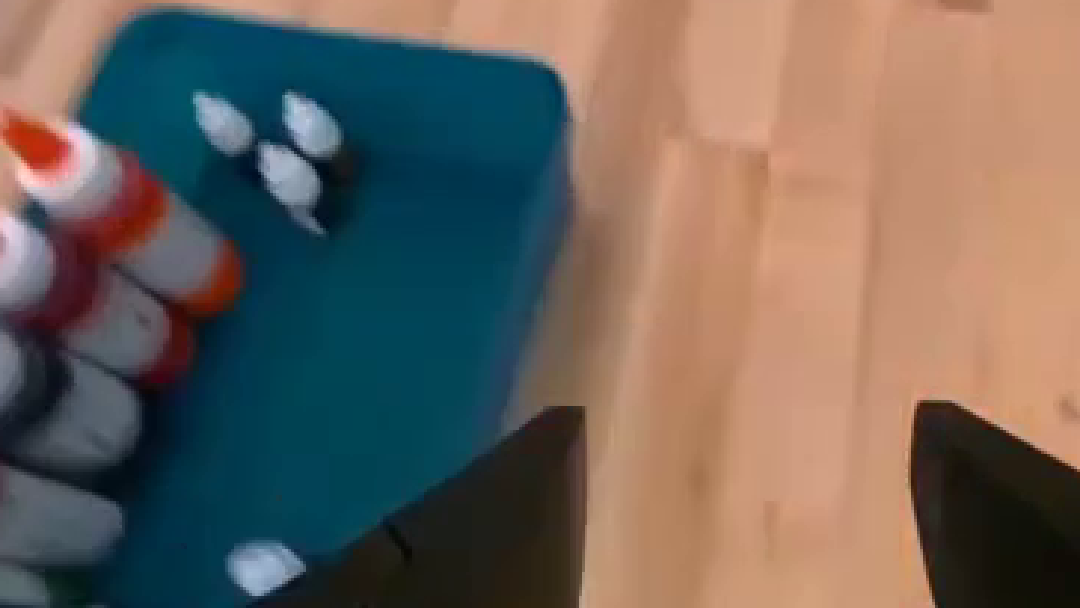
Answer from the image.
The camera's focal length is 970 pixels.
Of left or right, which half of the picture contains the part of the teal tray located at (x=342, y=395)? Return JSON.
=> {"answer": "left"}
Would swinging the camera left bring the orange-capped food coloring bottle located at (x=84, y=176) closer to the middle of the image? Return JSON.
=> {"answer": "yes"}
